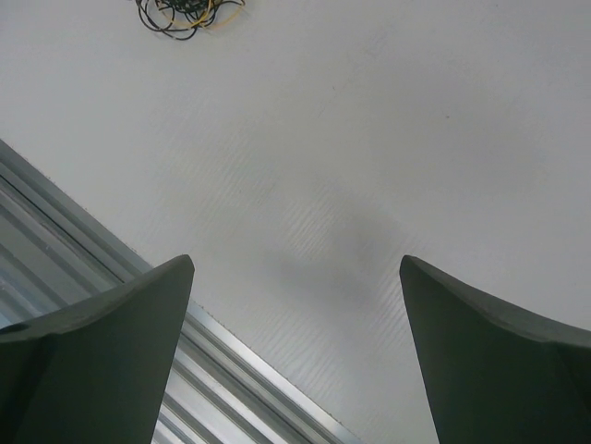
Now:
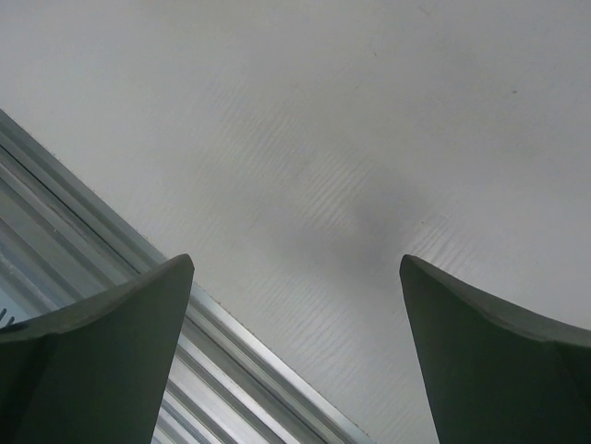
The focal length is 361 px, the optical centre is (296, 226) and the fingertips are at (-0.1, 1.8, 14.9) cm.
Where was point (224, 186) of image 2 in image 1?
[206, 203]
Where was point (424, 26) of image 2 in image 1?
[373, 65]
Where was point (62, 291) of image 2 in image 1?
[53, 305]
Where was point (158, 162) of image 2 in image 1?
[145, 182]
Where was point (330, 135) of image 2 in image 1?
[299, 158]
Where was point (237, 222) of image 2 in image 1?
[219, 235]
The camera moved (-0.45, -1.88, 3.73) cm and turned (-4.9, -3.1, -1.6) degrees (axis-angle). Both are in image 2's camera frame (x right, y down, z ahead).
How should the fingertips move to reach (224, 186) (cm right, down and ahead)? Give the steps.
Match in image 1: (206, 203)
Lens distortion: small
Without the rotation = (206, 203) rotated by (4.9, 3.1, 1.6) degrees = (227, 170)
Parallax in y = 170 - 186 = -16 px
Pixels from centre = 170 - 226 = -56 px
Depth = (focal length · move down - pixels from centre · move ahead) / parallax = (361 · (-1.88) - (-56) · 3.73) / (-16) = (-678.68 - (-208.88)) / (-16) = -469.8 / (-16) = 29.4 cm
Right of the camera = (x - centre x) · depth / focal length = (224 - 296) · 29.4 / 361 = -5.9 cm
Down from the camera = (y - centre y) · depth / focal length = (186 - 226) · 29.4 / 361 = -3.3 cm
Offset = (right, down, depth) - fingertips = (-5.9, -3.3, 29.4) - (-0.1, 1.8, 14.9) = (-5.8, -5.1, 14.5) cm
Would the fingertips close on that exact spot? no
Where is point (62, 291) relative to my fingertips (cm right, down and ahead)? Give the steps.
Match in image 1: (53, 305)
Lens distortion: small
Without the rotation = (53, 305) rotated by (4.9, 3.1, 1.6) degrees = (82, 265)
Parallax in y = 265 - 291 = -26 px
Pixels from centre = 265 - 226 = 39 px
Depth = (focal length · move down - pixels from centre · move ahead) / parallax = (361 · (-1.88) - 39 · 3.73) / (-26) = (-678.68 - 145.47) / (-26) = -824.15 / (-26) = 31.7 cm
Right of the camera ≈ -20.8 cm
Down from the camera ≈ 5.8 cm
Offset = (right, down, depth) - fingertips = (-20.8, 5.8, 31.7) - (-0.1, 1.8, 14.9) = (-20.7, 4.0, 16.8) cm
Would the fingertips close on that exact spot? no
